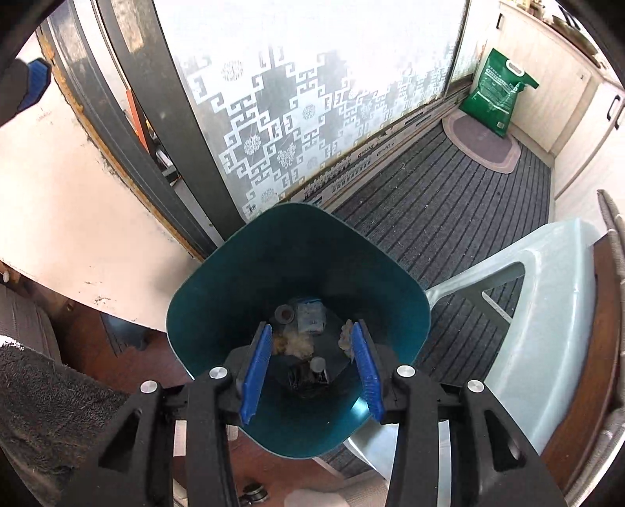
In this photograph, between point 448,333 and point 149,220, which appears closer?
point 149,220

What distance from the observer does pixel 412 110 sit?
60.1cm

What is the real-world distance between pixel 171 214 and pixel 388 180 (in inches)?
22.83

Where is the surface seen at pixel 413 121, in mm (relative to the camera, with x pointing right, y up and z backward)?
(321, 424, -634)

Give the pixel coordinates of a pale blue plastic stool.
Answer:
[547,313]

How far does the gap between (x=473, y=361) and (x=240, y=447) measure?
0.63 meters

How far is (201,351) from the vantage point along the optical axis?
0.802 ft

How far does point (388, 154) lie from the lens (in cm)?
63.6

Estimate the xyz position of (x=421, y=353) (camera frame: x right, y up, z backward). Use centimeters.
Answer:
(23.7, -21.4, -44.9)

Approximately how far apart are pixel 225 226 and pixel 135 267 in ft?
0.56

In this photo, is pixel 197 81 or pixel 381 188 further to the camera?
pixel 381 188

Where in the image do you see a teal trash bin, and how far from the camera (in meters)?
(272,254), 0.327 meters

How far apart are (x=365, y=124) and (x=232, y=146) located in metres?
0.34

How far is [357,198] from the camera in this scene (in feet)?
2.04

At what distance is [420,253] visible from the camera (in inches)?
21.61

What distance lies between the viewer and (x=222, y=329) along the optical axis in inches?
12.72

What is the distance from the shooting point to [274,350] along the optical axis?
44.0 cm

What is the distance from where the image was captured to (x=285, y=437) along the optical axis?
0.19 m

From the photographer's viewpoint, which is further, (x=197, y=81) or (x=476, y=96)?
(x=476, y=96)
